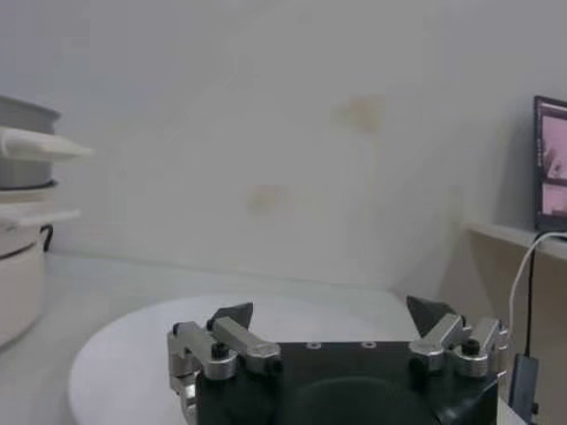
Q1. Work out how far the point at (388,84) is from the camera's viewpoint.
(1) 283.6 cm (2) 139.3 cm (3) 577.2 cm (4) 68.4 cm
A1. (4) 68.4 cm

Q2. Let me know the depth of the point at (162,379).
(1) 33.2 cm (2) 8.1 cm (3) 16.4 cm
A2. (1) 33.2 cm

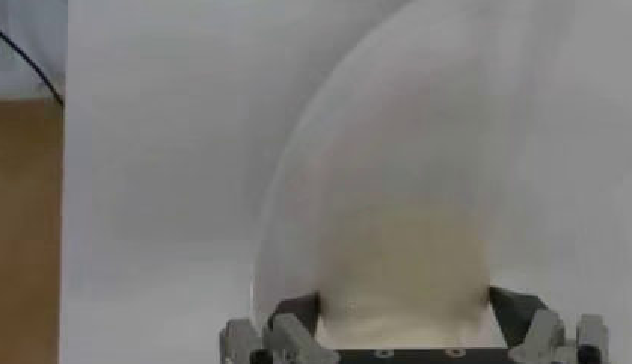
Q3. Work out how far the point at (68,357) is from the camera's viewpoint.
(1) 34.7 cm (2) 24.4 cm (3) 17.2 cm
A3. (2) 24.4 cm

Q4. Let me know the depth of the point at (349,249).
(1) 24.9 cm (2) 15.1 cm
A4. (1) 24.9 cm

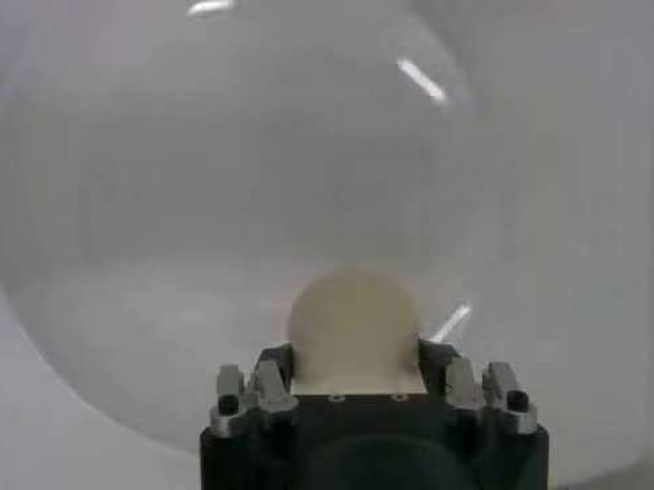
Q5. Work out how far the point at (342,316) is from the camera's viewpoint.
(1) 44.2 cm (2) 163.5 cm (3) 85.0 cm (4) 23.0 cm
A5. (4) 23.0 cm

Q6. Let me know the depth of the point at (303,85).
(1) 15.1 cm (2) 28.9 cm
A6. (2) 28.9 cm

